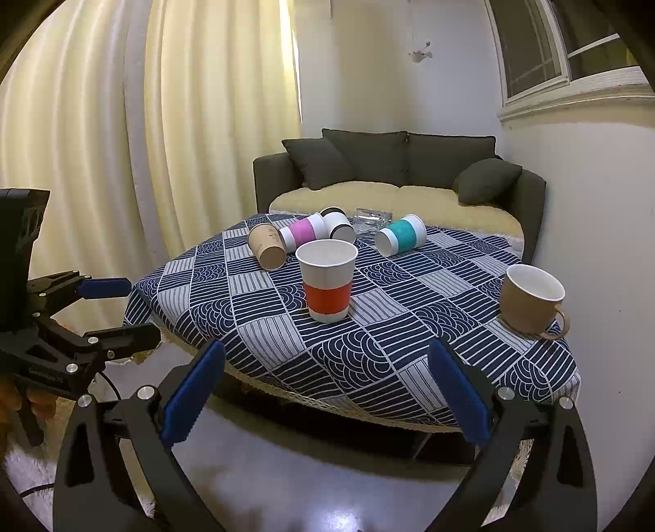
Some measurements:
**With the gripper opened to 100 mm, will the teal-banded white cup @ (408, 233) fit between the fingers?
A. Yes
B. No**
A

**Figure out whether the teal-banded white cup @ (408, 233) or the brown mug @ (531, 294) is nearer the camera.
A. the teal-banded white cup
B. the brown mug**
B

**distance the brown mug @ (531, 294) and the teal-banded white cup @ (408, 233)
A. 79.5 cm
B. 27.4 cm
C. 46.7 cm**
B

